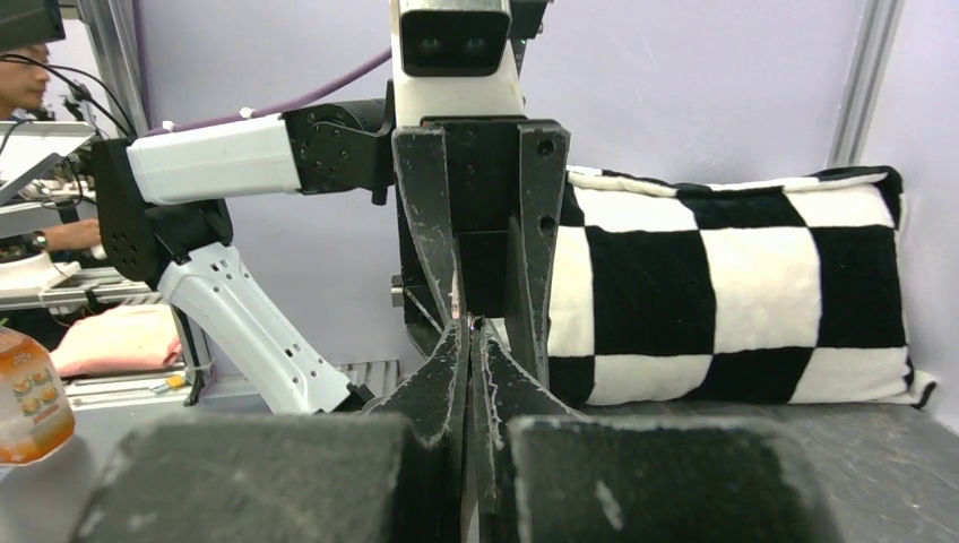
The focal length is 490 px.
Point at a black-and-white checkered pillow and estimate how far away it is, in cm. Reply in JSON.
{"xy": [727, 302], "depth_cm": 59.0}
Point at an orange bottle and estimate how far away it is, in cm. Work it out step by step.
Location: (37, 423)
Edges: (37, 342), (37, 460)
Size in the image = 460 - 342 = 118 px
Physical size ≈ 14.6 cm
Depth = focal length × physical size / size in the image = 490 × 14.6 / 118 = 60.6 cm
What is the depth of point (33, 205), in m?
0.57
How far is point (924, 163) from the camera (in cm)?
65.5
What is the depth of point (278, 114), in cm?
33.1
